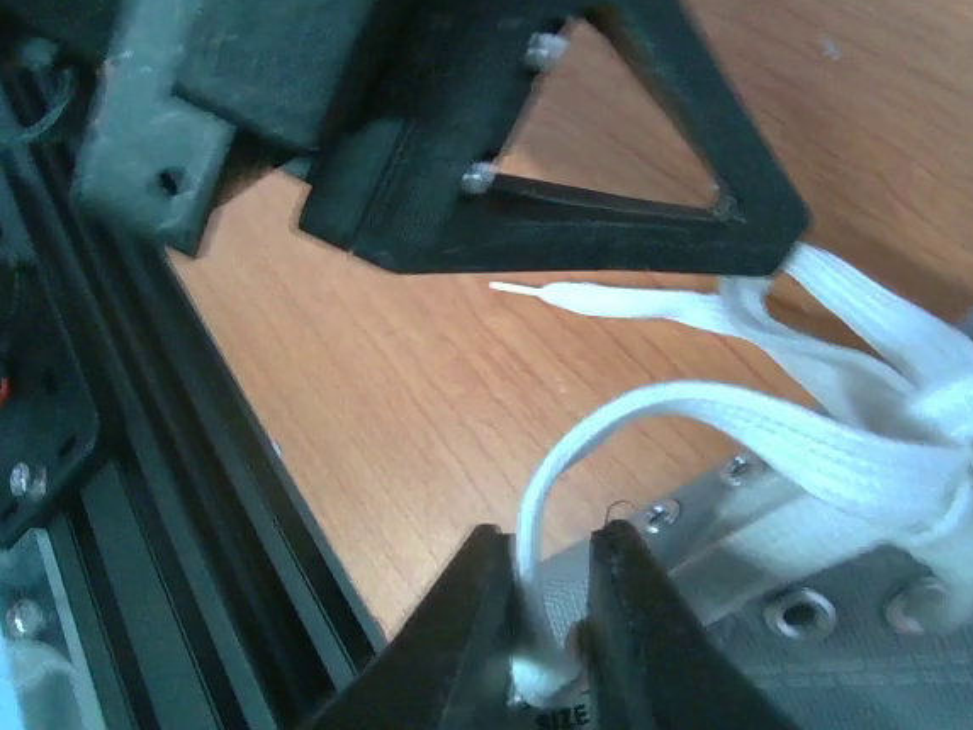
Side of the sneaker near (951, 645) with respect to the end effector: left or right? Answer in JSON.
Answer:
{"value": "right"}
